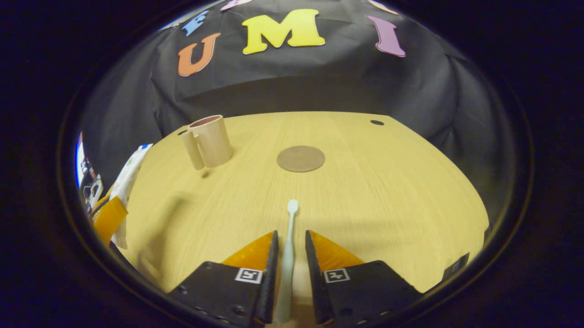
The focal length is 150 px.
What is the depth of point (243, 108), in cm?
58.9
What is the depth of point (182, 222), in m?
0.15
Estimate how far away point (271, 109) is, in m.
0.59
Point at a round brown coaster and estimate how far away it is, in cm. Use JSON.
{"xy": [301, 158], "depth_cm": 27.9}
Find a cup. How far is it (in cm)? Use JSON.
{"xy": [205, 139], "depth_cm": 23.6}
